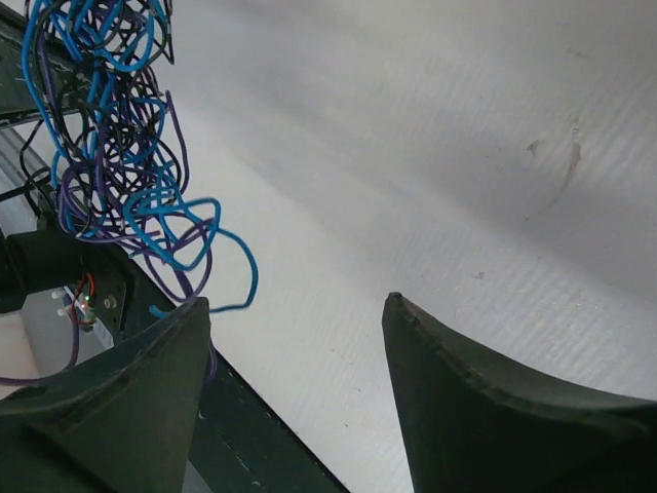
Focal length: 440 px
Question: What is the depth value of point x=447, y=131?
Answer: 212 mm

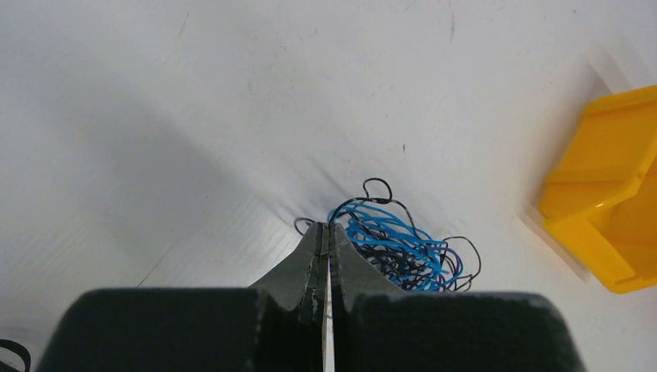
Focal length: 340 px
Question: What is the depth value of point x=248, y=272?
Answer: 236 mm

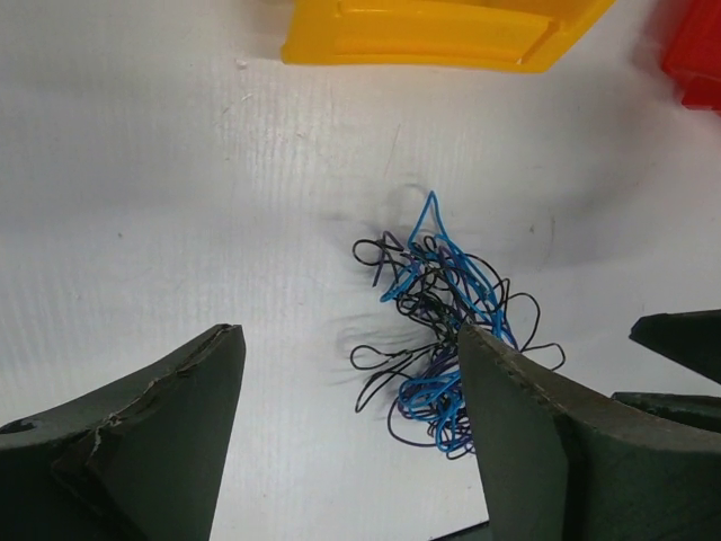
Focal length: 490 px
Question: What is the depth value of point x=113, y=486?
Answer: 70 mm

